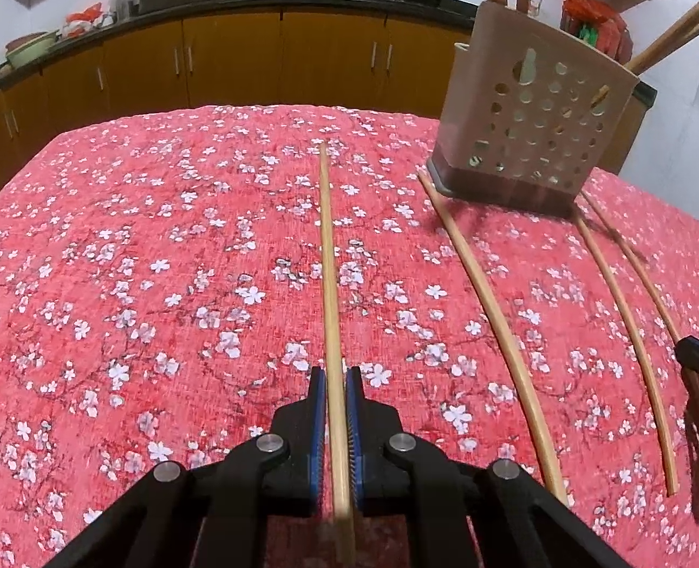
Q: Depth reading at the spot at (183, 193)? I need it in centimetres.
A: About 20.4 cm
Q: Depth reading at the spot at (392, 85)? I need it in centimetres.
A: About 115.9 cm
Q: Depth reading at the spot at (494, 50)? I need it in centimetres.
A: About 14.6 cm
